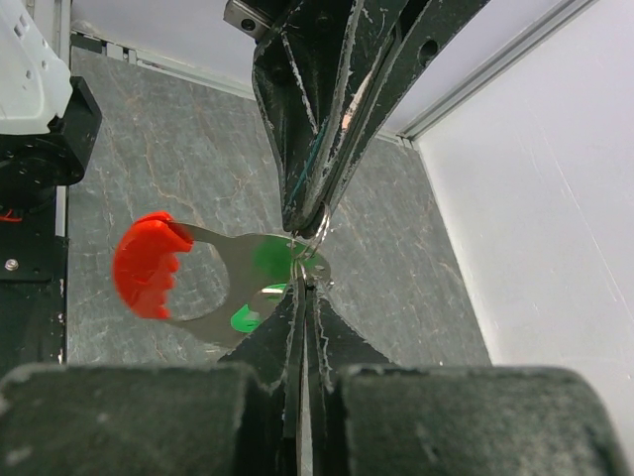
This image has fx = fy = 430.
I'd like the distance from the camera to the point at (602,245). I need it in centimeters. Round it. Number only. 71
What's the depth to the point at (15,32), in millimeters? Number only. 277
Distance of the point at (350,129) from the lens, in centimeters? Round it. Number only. 15
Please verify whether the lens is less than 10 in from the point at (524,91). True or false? false
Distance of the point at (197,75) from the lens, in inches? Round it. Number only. 27
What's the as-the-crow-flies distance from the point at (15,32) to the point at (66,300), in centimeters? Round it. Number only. 25
